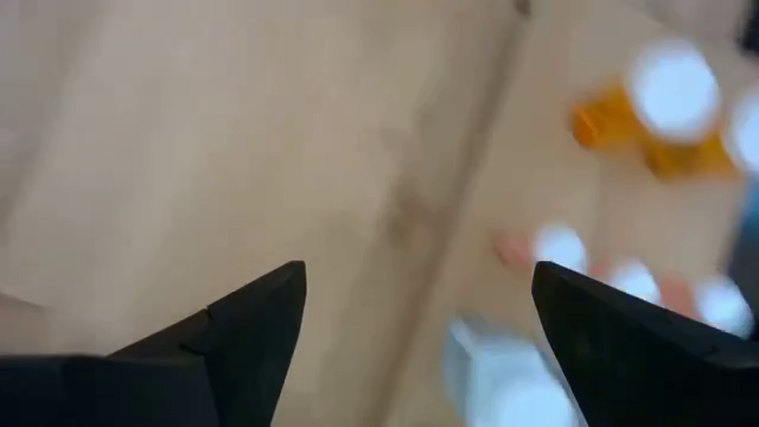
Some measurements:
Query: how far to strafe and how far to raise or lower to aim at the white bottle at <504, 390>
Result: The in-plane displacement between the gripper axis and the white bottle at <504, 390> amounts to 48 mm to the right and 84 mm down.
Query: Along the approach axis only, how far from the fingertips to the white bottle at <504, 390>?
Result: Along the tool axis, the white bottle at <504, 390> sits beyond the tool tip by 46 mm.
